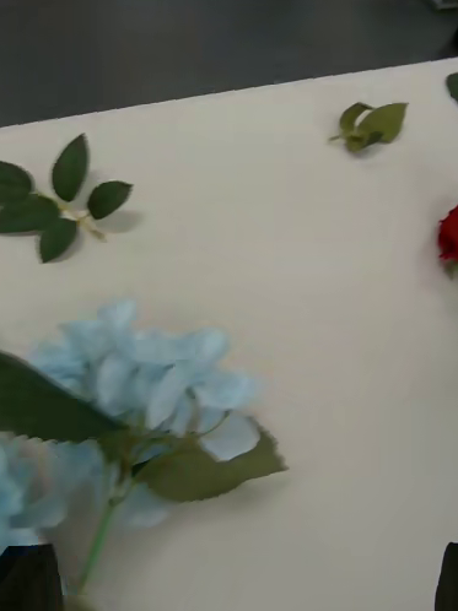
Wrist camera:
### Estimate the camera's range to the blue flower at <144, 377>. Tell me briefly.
It's 29.1 cm away.

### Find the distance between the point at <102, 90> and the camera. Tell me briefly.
About 166.0 cm from the camera.

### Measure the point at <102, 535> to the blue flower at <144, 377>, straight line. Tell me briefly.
Roughly 11.0 cm in a straight line.

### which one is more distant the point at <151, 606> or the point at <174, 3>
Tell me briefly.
It would be the point at <174, 3>.

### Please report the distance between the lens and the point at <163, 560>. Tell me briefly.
31.5 cm or so.

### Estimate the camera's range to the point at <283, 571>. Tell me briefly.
The depth is 32.6 cm.

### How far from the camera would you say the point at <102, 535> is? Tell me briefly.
I'd estimate 30.6 cm.

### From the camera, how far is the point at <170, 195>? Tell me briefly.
It's 46.8 cm away.

